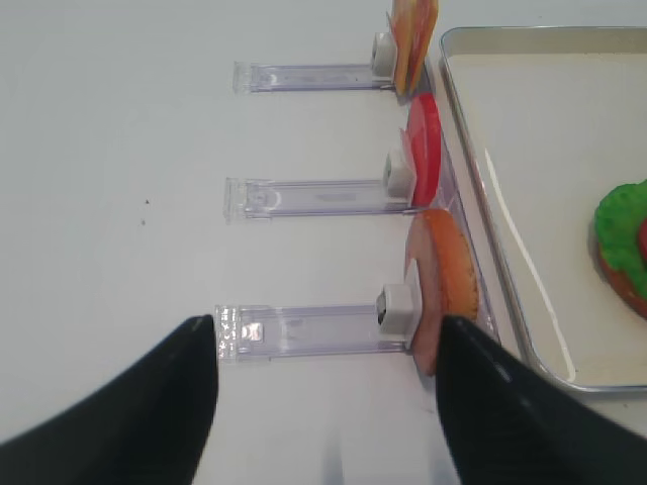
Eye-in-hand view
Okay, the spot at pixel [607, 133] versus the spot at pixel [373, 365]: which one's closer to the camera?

spot at pixel [373, 365]

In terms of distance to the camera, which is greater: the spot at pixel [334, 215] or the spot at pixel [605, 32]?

spot at pixel [605, 32]

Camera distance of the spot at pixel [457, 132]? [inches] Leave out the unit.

14.6

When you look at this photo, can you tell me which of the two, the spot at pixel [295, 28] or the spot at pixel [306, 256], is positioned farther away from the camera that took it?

spot at pixel [295, 28]

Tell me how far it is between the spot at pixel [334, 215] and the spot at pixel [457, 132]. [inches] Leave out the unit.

4.5

